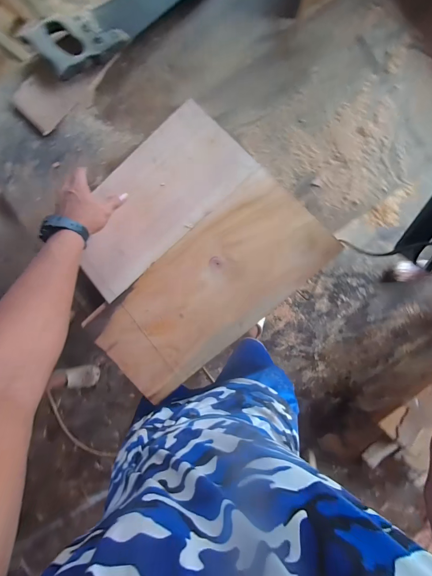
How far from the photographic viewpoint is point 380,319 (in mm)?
1371

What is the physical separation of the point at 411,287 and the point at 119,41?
4.962ft

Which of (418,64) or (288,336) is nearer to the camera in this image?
(418,64)

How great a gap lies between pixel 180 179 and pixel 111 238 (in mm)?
190

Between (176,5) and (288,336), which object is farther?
(288,336)

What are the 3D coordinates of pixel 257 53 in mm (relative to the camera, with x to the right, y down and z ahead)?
(90, -506, 550)

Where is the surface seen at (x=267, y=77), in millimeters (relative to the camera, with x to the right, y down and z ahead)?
(111, -458, 556)

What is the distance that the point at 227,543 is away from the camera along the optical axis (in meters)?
0.215

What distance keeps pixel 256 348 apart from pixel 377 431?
35.48 inches

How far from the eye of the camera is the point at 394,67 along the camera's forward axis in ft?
1.726

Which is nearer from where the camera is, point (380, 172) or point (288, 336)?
point (380, 172)

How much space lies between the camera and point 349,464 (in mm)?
1384

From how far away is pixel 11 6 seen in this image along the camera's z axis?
4.038ft

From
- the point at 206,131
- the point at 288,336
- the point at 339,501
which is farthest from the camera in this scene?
the point at 288,336

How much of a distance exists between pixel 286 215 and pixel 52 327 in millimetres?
461

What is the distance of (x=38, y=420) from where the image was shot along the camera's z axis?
1.498 metres

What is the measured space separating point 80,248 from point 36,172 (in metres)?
0.286

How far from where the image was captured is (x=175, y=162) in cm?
52.7

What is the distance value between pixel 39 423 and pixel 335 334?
68.66 inches

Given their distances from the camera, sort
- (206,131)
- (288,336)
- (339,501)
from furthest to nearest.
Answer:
(288,336), (206,131), (339,501)

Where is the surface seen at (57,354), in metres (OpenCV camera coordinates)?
(-0.207, 0.086, 0.338)

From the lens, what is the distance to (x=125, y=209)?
540 millimetres

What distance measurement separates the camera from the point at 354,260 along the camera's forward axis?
1.346 metres
